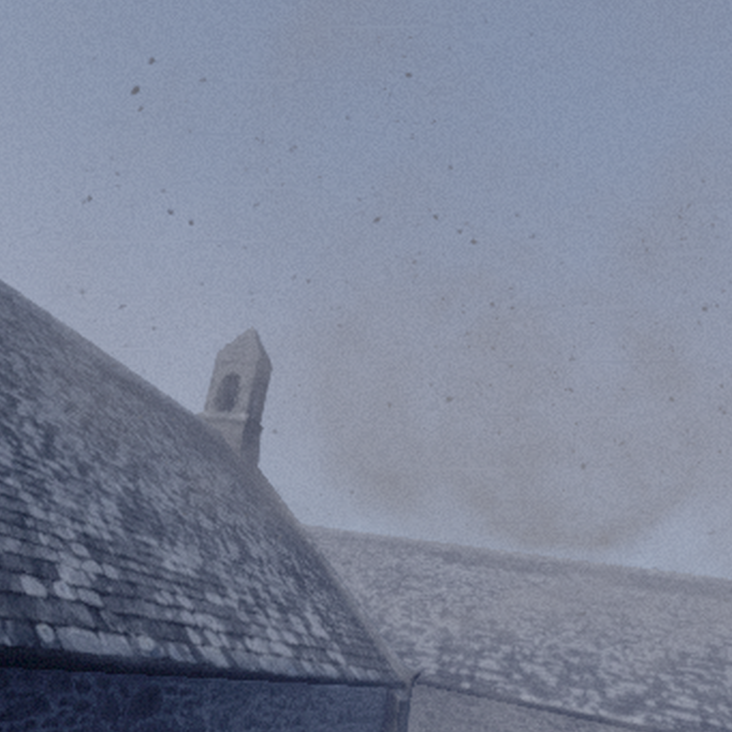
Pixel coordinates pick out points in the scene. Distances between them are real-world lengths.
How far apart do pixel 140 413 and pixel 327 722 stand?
775 centimetres

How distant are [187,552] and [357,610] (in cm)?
956

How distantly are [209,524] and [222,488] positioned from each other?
10.3 ft

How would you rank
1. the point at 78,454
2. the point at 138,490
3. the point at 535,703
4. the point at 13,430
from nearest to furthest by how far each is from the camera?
1. the point at 13,430
2. the point at 78,454
3. the point at 138,490
4. the point at 535,703

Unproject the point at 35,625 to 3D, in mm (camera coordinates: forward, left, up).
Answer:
(6592, 3316, -2591)

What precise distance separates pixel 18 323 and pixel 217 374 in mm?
10622

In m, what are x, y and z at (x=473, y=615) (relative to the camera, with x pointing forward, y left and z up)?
(30.68, -4.36, -10.68)

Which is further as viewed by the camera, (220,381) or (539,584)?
(539,584)

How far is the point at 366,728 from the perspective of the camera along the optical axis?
54.9 feet

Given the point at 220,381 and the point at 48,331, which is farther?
the point at 220,381

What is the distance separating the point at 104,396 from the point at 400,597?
70.1ft

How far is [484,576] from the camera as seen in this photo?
33334 mm

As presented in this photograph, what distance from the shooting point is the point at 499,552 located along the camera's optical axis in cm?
3477

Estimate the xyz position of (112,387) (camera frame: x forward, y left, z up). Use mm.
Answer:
(15414, 5956, -513)

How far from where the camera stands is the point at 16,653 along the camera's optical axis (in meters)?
6.08

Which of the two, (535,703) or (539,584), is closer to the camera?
(535,703)

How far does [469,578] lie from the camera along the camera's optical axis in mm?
33189

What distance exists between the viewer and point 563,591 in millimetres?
32140

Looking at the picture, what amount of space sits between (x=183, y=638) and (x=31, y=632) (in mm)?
3171

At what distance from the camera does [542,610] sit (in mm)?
30893

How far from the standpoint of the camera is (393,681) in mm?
18313

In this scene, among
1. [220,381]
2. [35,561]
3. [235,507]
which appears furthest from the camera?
[220,381]

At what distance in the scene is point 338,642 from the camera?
53.6ft
